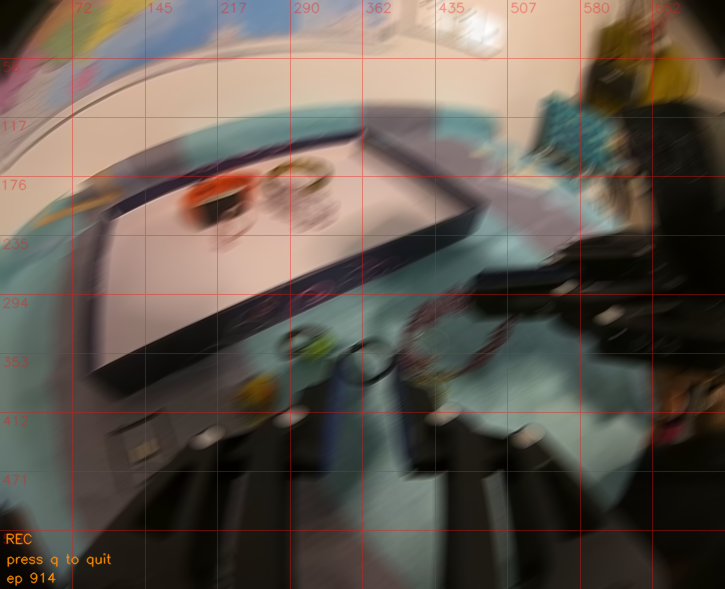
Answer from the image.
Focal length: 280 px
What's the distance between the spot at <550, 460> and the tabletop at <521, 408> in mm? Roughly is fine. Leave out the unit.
93
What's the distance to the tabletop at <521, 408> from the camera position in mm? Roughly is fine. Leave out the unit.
133
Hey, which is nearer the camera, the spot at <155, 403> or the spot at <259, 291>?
spot at <155, 403>
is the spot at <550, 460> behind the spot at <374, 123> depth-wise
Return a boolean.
False
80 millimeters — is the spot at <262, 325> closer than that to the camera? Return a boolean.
False
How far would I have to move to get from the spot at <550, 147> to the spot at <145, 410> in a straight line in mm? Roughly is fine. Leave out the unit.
1047
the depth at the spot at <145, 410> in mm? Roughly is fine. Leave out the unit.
107
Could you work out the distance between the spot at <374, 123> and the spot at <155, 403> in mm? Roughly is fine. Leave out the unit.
437
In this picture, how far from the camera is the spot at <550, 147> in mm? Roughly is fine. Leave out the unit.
660
